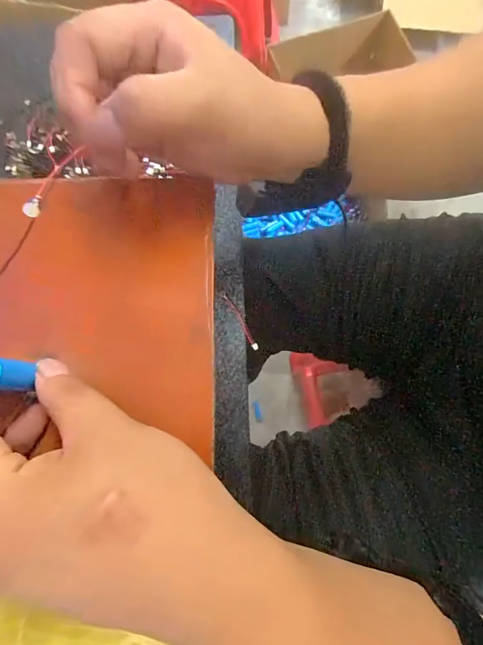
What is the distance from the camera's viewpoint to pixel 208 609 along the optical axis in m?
0.124

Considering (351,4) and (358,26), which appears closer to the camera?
(358,26)

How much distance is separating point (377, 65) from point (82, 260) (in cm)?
113.8

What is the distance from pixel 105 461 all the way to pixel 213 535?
0.162ft

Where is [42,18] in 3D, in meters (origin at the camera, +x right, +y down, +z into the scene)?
(-0.416, -0.636, 0.769)

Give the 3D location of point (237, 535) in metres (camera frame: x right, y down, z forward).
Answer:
(-0.001, 0.083, 0.142)

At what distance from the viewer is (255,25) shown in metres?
0.892

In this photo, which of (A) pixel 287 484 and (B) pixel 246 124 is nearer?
(B) pixel 246 124

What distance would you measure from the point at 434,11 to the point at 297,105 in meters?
1.375

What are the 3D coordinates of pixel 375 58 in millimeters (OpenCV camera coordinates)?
(359, -706, 980)

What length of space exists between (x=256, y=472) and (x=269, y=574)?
0.920 ft

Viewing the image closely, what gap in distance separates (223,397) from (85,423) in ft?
0.552

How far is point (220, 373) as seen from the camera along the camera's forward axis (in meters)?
0.314

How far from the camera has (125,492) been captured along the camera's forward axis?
13.2 centimetres

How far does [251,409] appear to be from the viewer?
3.180 ft

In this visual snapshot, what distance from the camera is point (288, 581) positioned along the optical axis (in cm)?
14.0

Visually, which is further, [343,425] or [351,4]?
[351,4]

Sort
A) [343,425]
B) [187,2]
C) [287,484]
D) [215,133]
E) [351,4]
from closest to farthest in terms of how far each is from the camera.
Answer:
[215,133] < [287,484] < [343,425] < [187,2] < [351,4]

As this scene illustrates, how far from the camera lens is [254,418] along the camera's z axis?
0.967m

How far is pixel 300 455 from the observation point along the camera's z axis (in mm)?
431

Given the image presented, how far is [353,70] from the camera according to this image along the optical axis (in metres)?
1.011

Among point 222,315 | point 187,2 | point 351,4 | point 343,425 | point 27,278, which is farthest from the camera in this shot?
point 351,4
